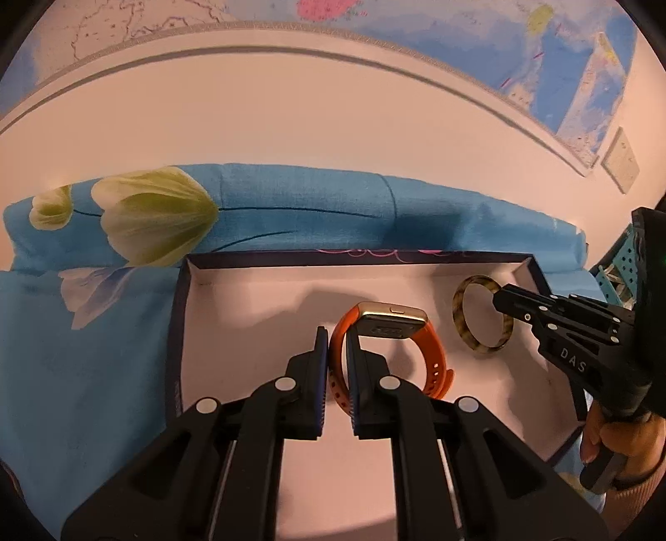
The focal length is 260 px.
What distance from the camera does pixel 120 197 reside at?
0.494ft

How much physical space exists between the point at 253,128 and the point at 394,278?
15.2 cm

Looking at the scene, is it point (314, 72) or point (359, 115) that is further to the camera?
point (359, 115)

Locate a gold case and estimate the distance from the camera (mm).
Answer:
(389,329), 130 mm

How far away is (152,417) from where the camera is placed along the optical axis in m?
0.10

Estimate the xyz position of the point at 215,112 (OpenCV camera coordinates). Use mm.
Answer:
(-86, -112, 145)

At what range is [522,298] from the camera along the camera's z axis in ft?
0.51

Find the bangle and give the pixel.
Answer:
(466,333)

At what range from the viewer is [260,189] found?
18.4 centimetres

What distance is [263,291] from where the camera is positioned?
0.16 m

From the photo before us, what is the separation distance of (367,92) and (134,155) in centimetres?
19.2

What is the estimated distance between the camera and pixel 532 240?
0.29 meters

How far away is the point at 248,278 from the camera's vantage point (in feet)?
0.51

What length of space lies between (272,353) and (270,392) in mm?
70

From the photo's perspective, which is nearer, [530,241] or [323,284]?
[323,284]

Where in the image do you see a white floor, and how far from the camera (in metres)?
(233,333), 0.142 metres

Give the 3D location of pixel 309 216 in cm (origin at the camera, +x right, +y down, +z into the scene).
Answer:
(-2.0, -4.2, 20.4)

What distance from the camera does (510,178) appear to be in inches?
9.24

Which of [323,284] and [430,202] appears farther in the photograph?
[430,202]
